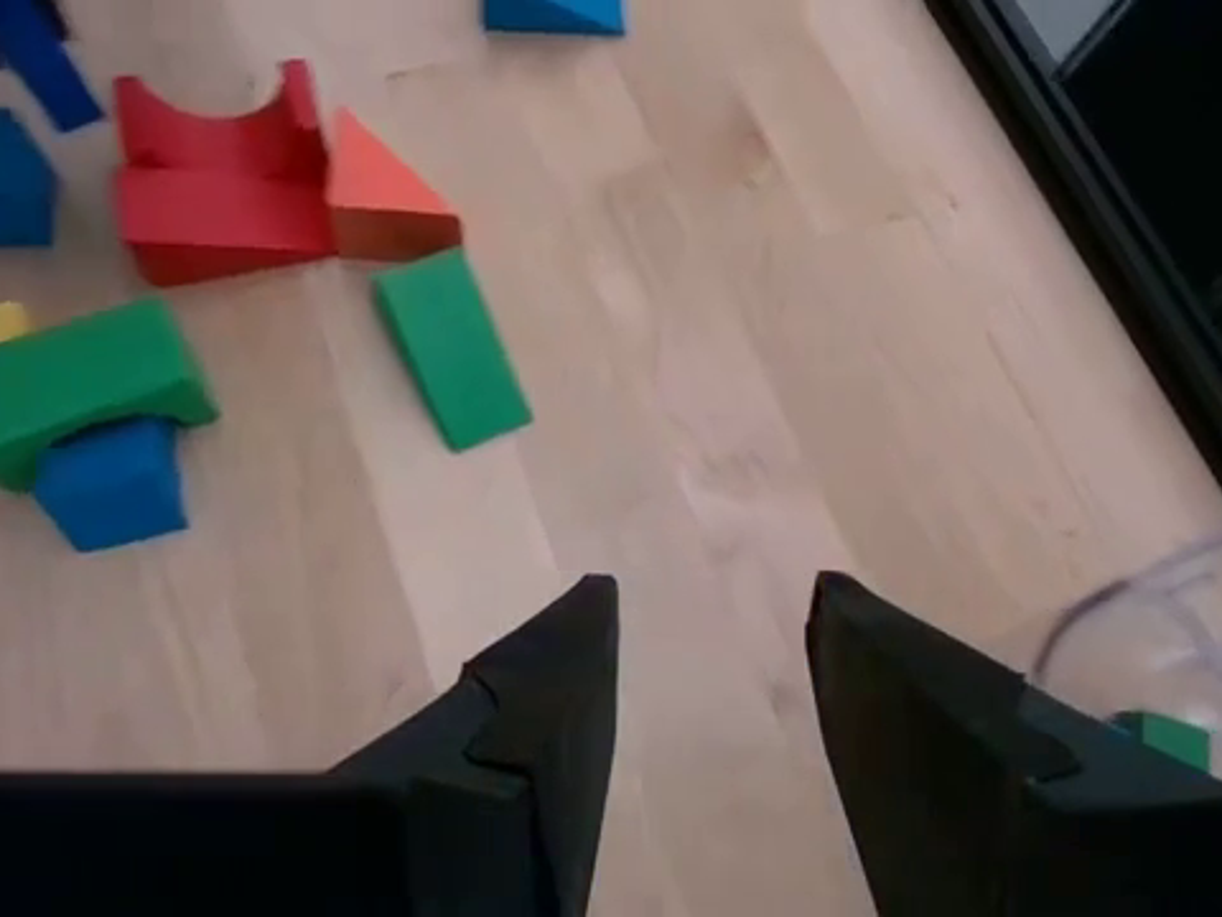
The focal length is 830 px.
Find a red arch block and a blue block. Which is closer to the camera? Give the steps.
Red arch block: at (266, 143), depth ≈ 28.1 cm
Blue block: at (108, 487), depth ≈ 22.3 cm
Depths: 22.3 < 28.1
Closer to the camera: blue block
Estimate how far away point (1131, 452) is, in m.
0.315
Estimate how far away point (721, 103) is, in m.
0.341
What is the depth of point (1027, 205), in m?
0.351
